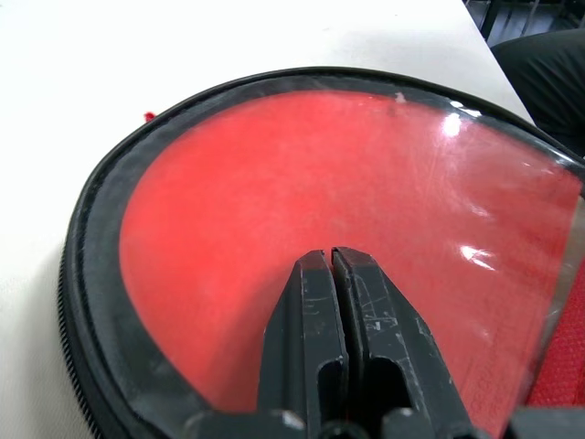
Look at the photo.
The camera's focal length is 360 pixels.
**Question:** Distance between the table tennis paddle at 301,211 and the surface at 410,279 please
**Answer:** 4.2 cm

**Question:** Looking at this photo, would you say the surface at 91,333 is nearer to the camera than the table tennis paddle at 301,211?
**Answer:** yes

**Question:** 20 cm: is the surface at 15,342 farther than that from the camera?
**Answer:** no

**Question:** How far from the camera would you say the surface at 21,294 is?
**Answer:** 11.5 cm

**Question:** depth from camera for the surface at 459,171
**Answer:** 14.5 cm

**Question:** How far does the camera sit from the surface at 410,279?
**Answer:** 11.1 cm

